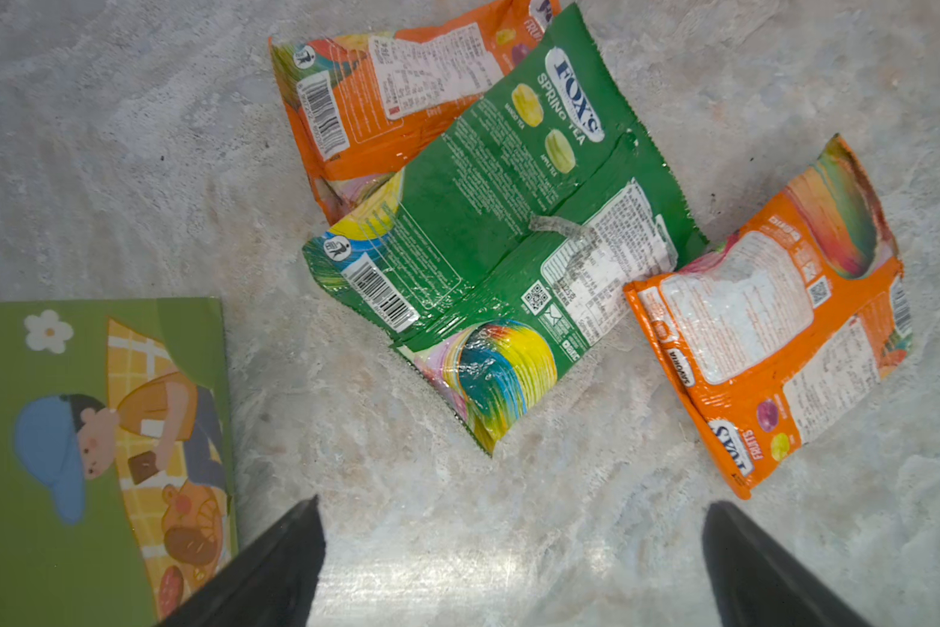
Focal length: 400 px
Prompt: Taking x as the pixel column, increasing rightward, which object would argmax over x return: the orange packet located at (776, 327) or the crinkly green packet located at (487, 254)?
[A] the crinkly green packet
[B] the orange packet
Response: [B]

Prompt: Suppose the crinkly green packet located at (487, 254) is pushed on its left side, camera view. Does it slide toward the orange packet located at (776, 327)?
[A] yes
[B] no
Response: [A]

